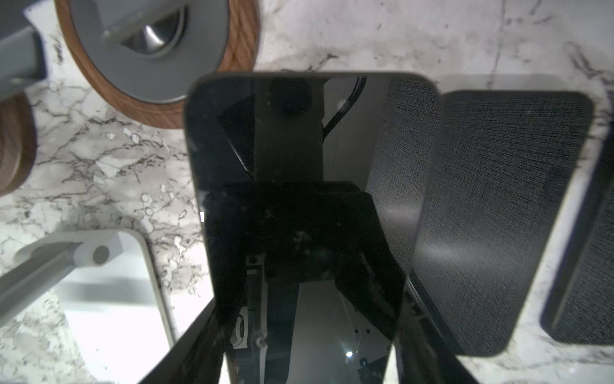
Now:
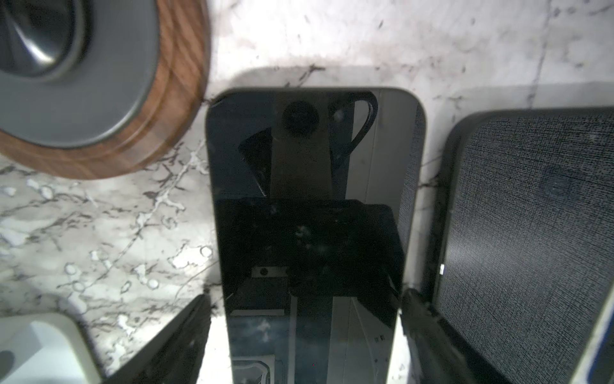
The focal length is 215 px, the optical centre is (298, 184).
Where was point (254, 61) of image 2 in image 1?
[288, 50]
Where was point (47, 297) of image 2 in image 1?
[126, 218]
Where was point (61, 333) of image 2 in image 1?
[137, 243]
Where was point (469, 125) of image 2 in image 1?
[442, 101]
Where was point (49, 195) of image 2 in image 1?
[137, 140]
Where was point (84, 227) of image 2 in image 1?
[158, 166]
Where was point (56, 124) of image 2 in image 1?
[155, 86]
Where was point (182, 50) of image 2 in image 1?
[242, 39]
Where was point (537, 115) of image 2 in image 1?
[491, 96]
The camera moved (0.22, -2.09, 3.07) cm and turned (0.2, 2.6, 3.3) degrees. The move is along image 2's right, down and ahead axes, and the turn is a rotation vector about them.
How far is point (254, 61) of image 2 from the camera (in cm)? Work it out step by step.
Match in image 1: (288, 50)
Lens distortion: small, but non-square pixels can throw off triangulation
Depth ~ 7.2 cm
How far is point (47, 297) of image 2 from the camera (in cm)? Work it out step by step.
Match in image 1: (126, 218)
Lens distortion: small, but non-square pixels can throw off triangulation
Depth ~ 9.5 cm
